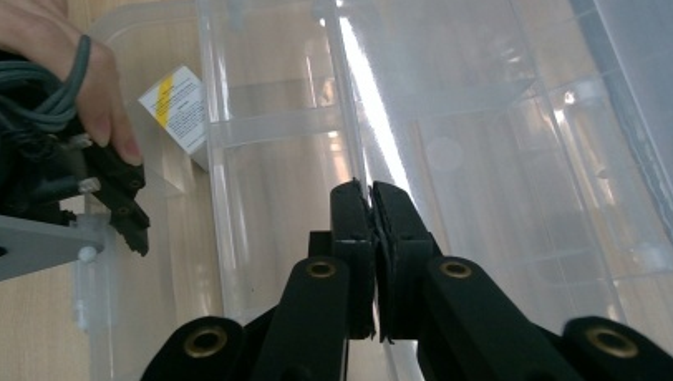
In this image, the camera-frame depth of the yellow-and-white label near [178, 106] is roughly 27 cm.
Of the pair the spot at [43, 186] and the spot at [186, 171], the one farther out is the spot at [186, 171].
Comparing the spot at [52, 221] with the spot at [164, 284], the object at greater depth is the spot at [164, 284].
